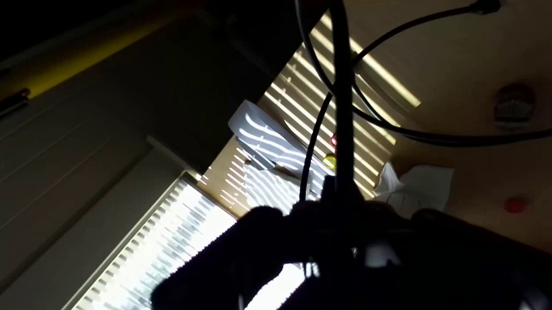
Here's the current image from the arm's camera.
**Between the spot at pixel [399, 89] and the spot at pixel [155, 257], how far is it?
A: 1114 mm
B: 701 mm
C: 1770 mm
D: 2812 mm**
B

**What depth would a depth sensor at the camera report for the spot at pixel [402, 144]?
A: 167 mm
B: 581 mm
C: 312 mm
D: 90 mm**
B

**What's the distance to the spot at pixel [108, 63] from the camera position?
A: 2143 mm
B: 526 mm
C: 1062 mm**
C

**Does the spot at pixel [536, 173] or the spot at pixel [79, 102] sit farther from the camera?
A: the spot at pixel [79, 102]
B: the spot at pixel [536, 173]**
A

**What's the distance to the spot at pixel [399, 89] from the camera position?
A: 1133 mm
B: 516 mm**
B

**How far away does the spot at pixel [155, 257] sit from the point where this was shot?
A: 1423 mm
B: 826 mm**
B

